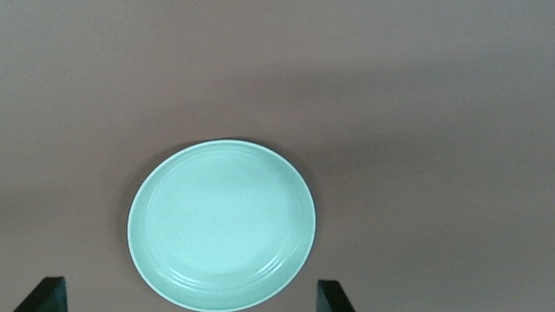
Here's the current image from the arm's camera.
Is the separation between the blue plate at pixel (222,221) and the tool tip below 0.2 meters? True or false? false
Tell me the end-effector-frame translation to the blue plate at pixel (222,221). 0.012 meters to the right, 0.070 meters down and 0.297 meters forward
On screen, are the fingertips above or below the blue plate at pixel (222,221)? below
